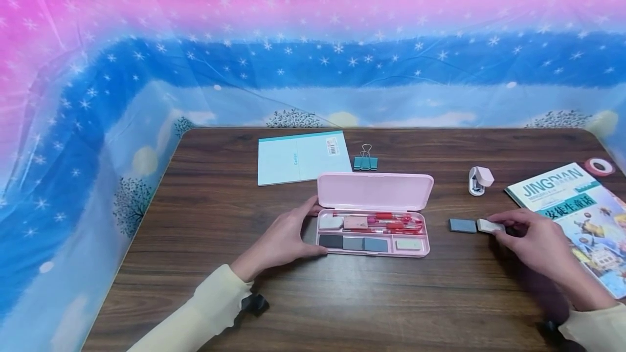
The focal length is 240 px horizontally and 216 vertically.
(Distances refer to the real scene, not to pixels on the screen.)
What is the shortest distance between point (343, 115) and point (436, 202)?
0.997 feet

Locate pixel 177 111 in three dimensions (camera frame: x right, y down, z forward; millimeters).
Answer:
(-375, -197, 654)

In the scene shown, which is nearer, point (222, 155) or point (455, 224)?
point (455, 224)

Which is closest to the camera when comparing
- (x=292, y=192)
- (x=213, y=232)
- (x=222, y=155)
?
(x=213, y=232)

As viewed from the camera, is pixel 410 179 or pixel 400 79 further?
pixel 400 79

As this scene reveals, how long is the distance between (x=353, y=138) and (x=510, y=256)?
15.93 inches

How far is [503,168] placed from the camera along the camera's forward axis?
1.779 ft

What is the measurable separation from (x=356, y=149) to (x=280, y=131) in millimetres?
200

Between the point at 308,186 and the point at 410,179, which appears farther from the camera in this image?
the point at 308,186

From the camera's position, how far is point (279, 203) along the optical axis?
51.4cm

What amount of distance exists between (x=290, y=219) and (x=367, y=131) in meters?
0.342

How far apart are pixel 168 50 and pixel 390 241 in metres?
0.593

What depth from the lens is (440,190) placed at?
519 millimetres

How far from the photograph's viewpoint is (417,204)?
18.26 inches

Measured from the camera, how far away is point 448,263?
0.435m

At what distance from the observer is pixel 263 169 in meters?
0.548

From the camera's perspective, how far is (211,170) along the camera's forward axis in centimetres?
55.8

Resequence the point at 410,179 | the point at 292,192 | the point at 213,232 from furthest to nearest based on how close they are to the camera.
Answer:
the point at 292,192
the point at 213,232
the point at 410,179

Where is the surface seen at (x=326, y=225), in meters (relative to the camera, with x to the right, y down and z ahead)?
(0.017, 0.101, 0.470)

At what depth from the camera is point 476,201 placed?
503mm

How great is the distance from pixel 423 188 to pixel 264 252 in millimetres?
297

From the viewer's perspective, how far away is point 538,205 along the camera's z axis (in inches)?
18.73

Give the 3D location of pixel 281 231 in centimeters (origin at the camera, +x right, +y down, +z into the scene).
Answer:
(-5.5, 9.4, 38.1)
